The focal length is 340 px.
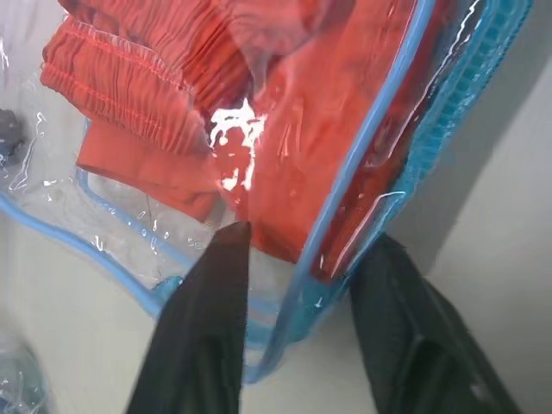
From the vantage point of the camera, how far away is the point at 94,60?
0.14 metres

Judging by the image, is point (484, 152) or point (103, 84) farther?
point (103, 84)

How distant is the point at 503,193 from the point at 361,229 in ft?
0.14

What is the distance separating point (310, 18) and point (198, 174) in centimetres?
6.3

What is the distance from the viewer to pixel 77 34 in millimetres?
144

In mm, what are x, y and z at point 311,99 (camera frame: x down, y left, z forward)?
(-29, -10, 92)

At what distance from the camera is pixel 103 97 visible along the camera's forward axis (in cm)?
13.7

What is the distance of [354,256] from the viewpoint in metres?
0.08

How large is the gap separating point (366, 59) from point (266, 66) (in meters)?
0.03

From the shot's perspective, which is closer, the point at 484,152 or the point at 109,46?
the point at 484,152

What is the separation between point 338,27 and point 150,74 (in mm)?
71

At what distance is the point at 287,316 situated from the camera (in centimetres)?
9.1

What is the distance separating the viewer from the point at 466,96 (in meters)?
0.08

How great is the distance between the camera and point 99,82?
137mm

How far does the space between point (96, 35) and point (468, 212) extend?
0.505 ft

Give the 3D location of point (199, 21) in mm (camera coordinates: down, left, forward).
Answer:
(-62, 25, 111)

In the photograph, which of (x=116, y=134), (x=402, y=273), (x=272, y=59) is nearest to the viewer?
(x=402, y=273)

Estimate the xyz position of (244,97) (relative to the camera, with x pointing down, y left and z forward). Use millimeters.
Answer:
(-35, 10, 108)

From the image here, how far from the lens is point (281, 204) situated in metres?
0.10

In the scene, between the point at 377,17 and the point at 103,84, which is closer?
the point at 377,17

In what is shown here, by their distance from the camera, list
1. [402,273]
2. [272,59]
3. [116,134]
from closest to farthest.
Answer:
[402,273]
[272,59]
[116,134]

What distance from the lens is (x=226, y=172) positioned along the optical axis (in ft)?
0.38

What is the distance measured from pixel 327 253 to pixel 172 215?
9.6cm
